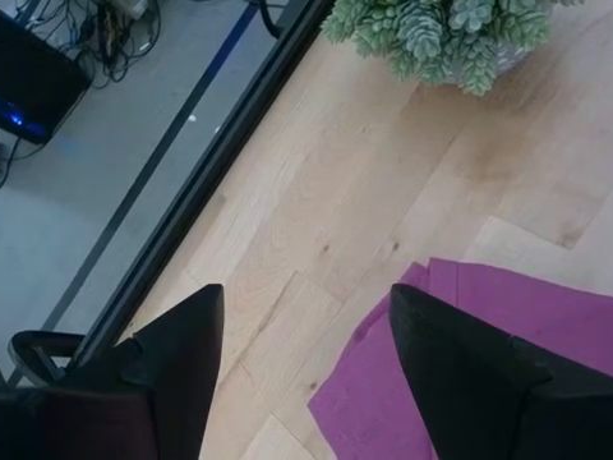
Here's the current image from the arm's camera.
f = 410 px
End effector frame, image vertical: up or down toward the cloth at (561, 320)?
down
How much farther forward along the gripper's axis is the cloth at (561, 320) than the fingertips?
7.4 centimetres
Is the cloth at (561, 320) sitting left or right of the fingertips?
right
